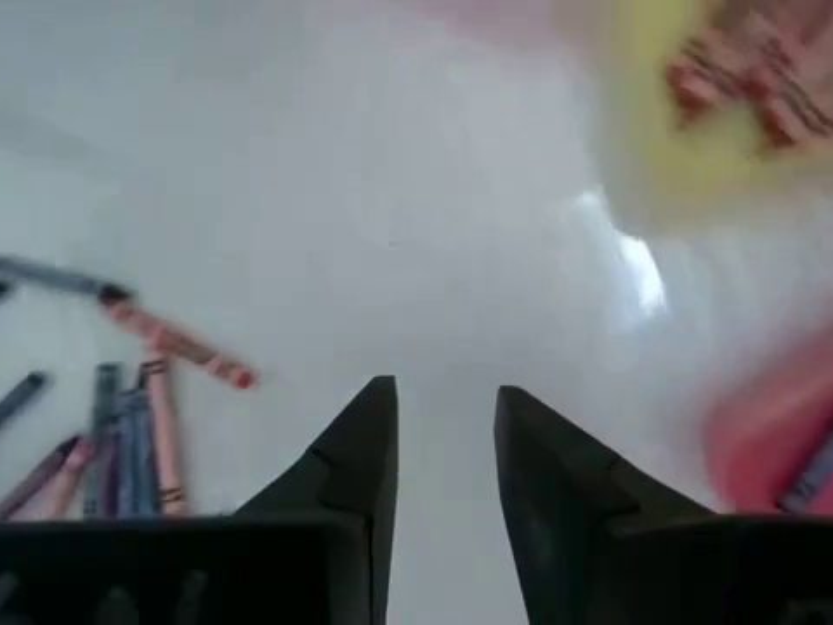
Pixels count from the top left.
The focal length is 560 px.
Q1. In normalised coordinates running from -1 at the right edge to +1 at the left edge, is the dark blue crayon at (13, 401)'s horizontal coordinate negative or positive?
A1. positive

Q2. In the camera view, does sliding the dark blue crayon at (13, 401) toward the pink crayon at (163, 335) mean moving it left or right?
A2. right

